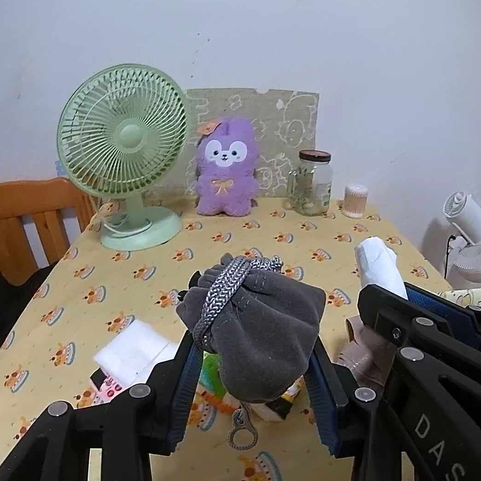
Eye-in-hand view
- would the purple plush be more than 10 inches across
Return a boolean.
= false
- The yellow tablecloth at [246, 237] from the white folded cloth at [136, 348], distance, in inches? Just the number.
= 13
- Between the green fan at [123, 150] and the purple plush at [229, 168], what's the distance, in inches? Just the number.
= 10
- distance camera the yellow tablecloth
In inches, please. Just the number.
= 21
